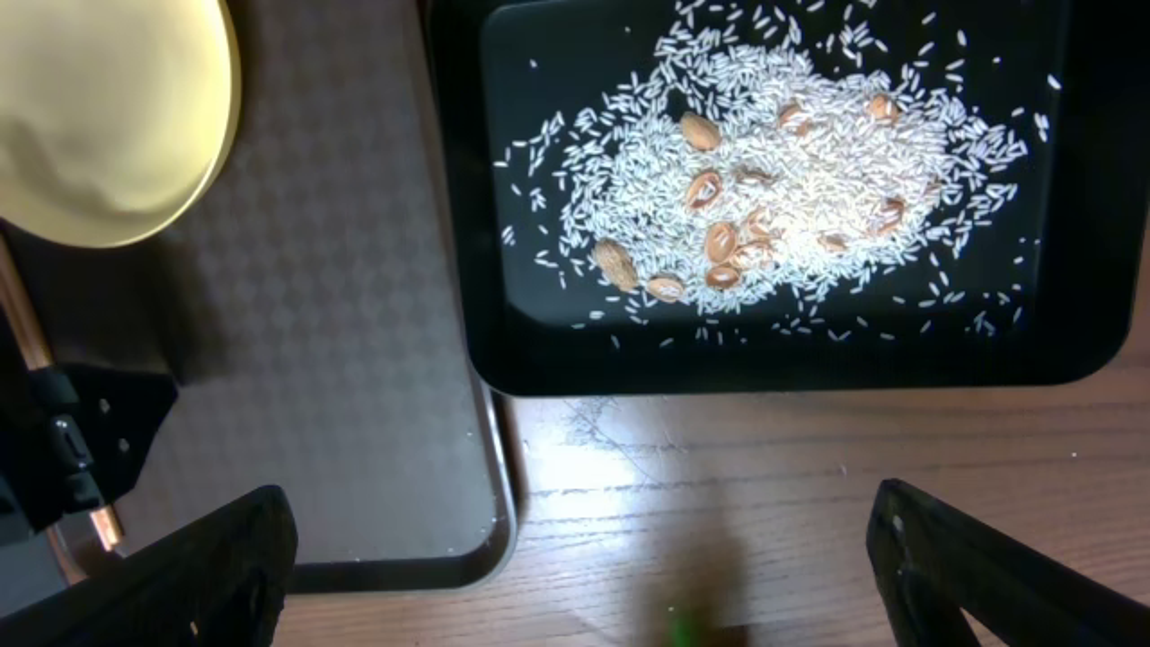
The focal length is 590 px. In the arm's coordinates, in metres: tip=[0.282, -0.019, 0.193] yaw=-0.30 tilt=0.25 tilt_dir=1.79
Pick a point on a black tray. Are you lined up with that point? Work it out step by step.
Black tray: pixel (1075, 42)
Where the gripper would land: (623, 304)
Gap right in the picture ≈ 0.184 m
Gap up in the picture ≈ 0.116 m
Picture right, in the arm's axes = (cos(yaw), sin(yaw)) = (cos(-0.30), sin(-0.30)) = (0.955, -0.296)
Picture up, in the arm's axes = (-sin(yaw), cos(yaw)) = (0.296, 0.955)
Move = gap right × picture right + gap up × picture up = 0.184 × (0.955, -0.296) + 0.116 × (0.296, 0.955) = (0.210, 0.056) m
New position = tip + move = (0.282, -0.019) + (0.210, 0.056) = (0.492, 0.037) m
Length of the move = √(0.210² + 0.056²) = 0.217 m
Lined up (within 0.02 m)? 0.217 ≥ 0.02, so no
